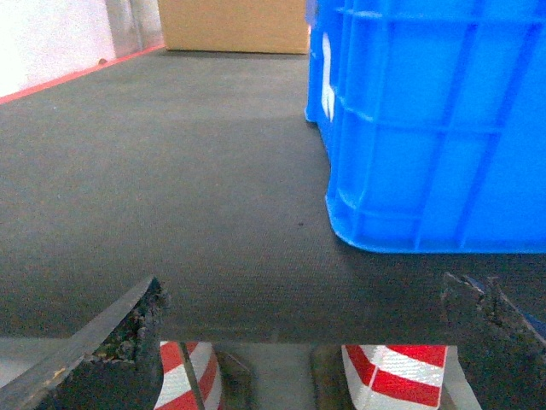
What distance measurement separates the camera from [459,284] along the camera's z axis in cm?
9.4

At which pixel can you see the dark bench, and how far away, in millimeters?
(171,214), 274 millimeters

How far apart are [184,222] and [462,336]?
0.696ft

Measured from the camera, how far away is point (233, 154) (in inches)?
15.08

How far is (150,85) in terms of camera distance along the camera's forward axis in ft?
2.236

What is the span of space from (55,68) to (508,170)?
0.868 meters

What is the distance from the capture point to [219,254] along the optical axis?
23.8 cm

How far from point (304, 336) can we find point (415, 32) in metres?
0.179

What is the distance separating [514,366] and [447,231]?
0.160 m

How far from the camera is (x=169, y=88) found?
0.670 metres

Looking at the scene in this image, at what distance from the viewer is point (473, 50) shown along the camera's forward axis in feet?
0.535

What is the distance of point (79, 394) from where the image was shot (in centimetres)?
6.4

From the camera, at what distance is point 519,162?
0.194 m

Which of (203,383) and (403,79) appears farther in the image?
(203,383)

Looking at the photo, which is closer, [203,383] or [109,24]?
[203,383]

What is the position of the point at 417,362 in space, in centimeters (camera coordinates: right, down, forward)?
(29.4, 32.2, 73.8)

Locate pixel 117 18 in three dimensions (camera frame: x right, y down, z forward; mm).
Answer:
(-466, -556, 979)

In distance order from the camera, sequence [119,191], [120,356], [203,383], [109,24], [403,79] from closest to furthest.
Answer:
[120,356]
[403,79]
[119,191]
[203,383]
[109,24]
